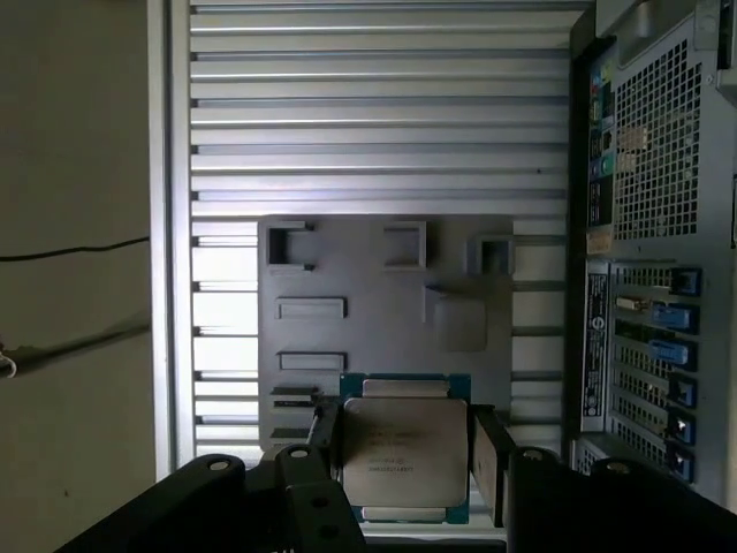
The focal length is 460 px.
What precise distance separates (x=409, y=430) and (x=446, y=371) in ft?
0.80

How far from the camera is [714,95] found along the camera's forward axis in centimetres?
23.2

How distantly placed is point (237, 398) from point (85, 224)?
1.08m

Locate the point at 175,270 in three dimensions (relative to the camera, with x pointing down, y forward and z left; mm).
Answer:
(-11, 402, 172)

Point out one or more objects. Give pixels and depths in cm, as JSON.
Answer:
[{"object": "cpu", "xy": [403, 456], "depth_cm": 15.6}, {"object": "grey tray", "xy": [379, 310], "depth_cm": 39.0}]

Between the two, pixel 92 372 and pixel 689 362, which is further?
pixel 92 372

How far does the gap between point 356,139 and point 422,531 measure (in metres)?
0.35

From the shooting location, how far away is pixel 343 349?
392 millimetres

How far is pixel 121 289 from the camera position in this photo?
4.026 ft

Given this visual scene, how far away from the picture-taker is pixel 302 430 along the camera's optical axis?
1.278 ft

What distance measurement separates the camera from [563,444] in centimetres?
39.4

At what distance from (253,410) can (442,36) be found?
36.4cm

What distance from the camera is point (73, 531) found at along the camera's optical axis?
4.218 ft

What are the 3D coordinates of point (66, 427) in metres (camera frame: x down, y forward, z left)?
(0.408, 1.257, 0.847)

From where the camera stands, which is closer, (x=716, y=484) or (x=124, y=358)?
(x=716, y=484)

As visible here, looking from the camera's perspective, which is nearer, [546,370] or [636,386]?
[636,386]

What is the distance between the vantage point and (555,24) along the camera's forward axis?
1.256ft

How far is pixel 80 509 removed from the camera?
50.30 inches
